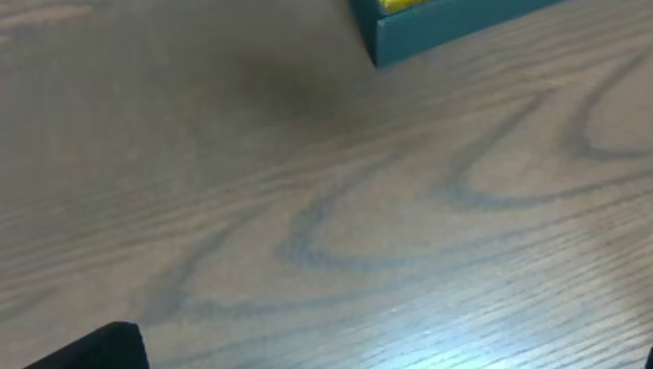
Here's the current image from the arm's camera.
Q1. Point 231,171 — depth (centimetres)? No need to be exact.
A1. 38cm.

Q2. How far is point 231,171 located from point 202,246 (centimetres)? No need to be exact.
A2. Looks like 5cm.

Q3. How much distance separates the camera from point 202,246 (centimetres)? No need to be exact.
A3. The depth is 38cm.

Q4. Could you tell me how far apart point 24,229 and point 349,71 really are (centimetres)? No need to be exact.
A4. About 24cm, straight-line.

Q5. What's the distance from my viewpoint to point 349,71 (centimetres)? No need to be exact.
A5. 39cm.

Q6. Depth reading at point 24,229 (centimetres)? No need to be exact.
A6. Approximately 39cm.

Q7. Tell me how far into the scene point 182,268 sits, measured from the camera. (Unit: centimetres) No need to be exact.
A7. It's roughly 38cm from the lens.

